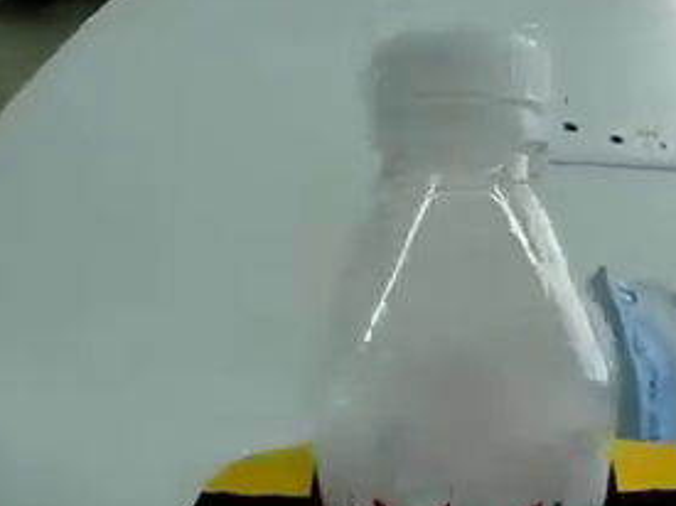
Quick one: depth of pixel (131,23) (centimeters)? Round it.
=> Around 48 cm.
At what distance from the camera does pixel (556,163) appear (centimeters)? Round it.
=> Around 30 cm.
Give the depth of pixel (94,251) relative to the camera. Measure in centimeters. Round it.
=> Around 27 cm.
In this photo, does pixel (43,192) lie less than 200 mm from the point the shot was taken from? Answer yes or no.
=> No.
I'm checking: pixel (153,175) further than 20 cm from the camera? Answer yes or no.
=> Yes.
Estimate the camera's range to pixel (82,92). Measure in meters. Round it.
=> Around 0.39 m.
